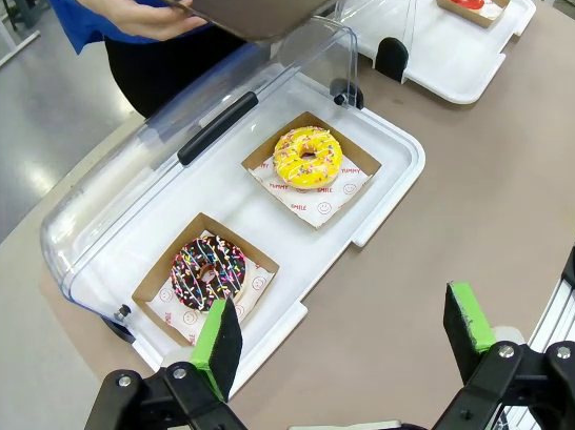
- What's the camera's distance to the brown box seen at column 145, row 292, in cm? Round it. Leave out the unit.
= 42
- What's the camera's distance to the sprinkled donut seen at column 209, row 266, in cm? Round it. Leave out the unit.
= 42
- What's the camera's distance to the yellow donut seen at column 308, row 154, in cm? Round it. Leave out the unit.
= 52
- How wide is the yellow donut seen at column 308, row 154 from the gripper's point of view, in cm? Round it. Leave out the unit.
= 9
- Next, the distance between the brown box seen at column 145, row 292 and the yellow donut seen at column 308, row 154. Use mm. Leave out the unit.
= 281
